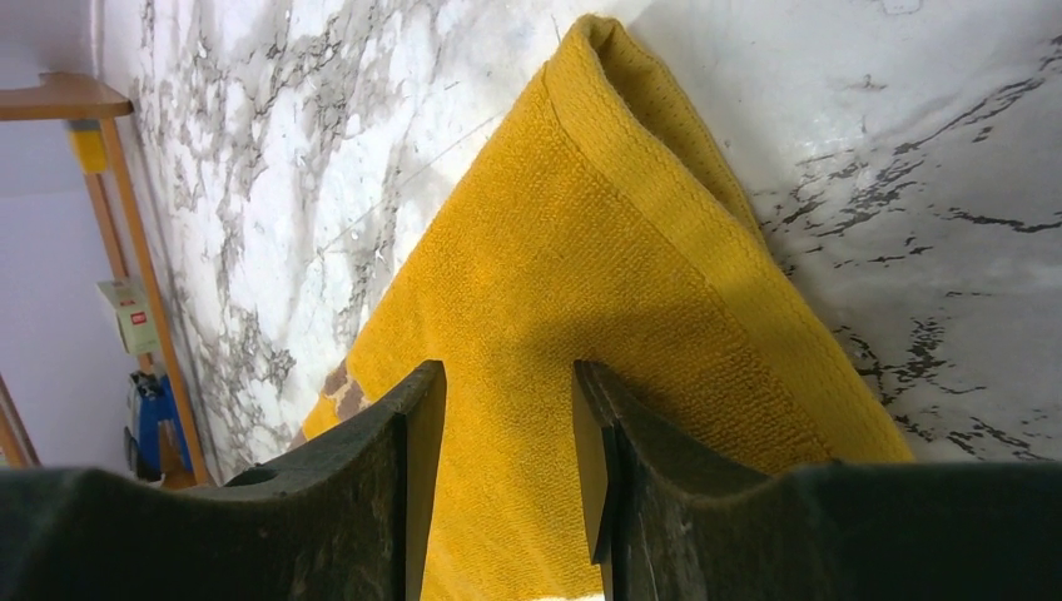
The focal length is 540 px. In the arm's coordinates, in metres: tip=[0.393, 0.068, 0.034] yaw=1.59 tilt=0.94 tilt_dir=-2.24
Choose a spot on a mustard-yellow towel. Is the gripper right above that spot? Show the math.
Mustard-yellow towel: pixel (591, 257)
Going straight down, the gripper lands at: (535, 360)
Error right in the picture: about 0.021 m
Error up in the picture: about 0.035 m
Picture right, in the arm's axes = (cos(yaw), sin(yaw)) = (cos(1.59), sin(1.59)) = (-0.019, 1.000)
Picture up, in the arm's axes = (-sin(yaw), cos(yaw)) = (-1.000, -0.019)
Move = error right * picture right + error up * picture up = 0.021 * (-0.019, 1.000) + 0.035 * (-1.000, -0.019) = (-0.035, 0.020) m
Target = tip + move = (0.393, 0.068) + (-0.035, 0.020) = (0.358, 0.088) m
Distance to move = sqrt((-0.035)^2 + 0.020^2) = 0.040 m
Lined up (within 0.02 m)? 0.040 >= 0.02, so no
